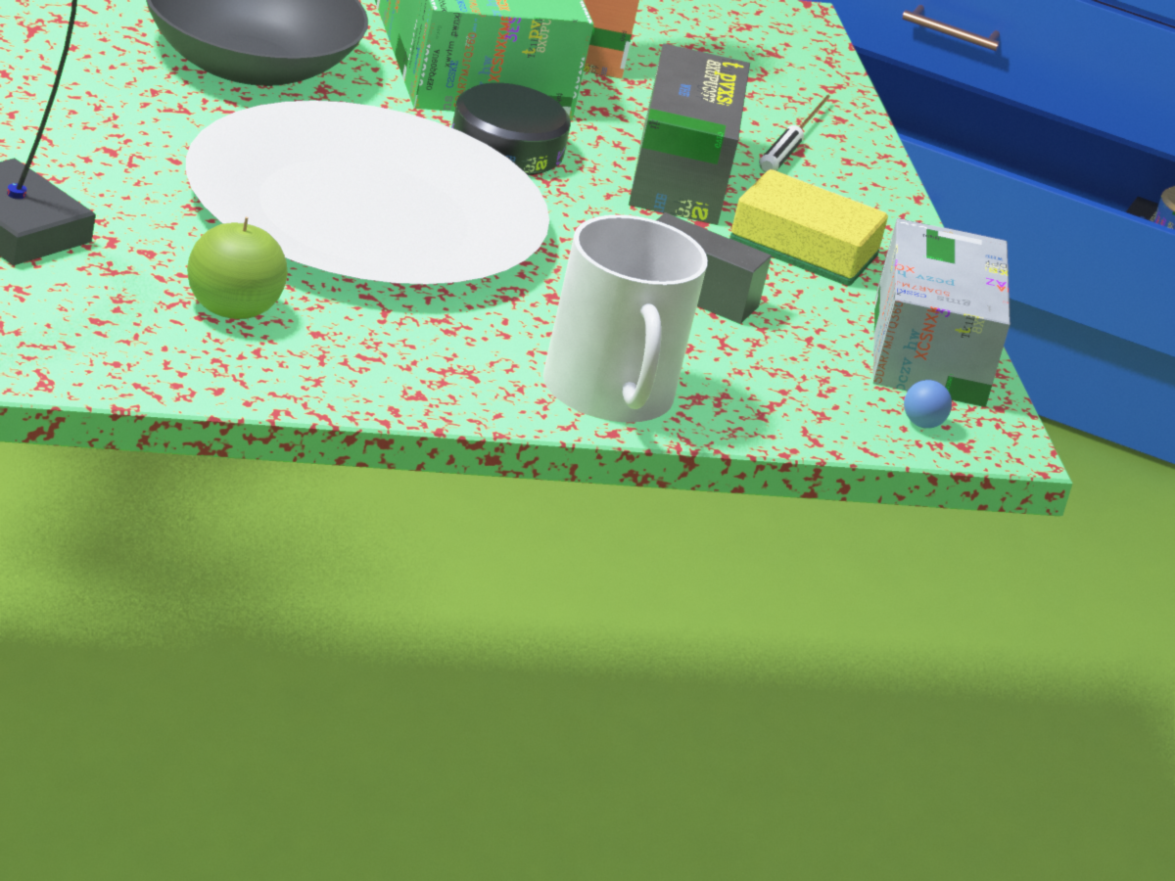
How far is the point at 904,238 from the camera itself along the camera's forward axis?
2887 millimetres

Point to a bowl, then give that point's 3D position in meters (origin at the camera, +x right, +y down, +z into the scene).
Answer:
[261,36], at (-0.244, -0.303, 3.101)

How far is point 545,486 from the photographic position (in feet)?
13.69

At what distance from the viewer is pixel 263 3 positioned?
3.12 meters

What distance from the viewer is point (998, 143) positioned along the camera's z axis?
15.285 ft

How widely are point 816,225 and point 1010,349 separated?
1.54m

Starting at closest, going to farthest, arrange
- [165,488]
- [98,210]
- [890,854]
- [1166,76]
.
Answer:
[98,210] < [890,854] < [165,488] < [1166,76]

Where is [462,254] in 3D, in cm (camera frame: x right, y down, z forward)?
(-8.7, -12.9, 287.0)

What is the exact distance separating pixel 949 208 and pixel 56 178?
5.484 feet

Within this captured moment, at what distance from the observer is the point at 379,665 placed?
384.7 cm

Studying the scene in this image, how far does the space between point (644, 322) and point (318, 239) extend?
0.28m

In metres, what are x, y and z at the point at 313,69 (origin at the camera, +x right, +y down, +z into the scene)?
(-0.199, -0.270, 3.009)

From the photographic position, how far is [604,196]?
300.0cm

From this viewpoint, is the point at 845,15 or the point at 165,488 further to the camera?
the point at 845,15

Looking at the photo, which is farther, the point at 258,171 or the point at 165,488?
the point at 165,488

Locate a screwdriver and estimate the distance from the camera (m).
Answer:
(786, 143), 3.097 m

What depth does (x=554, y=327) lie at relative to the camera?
274.0cm

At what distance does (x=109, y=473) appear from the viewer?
403.5 cm

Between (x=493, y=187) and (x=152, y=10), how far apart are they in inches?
11.38
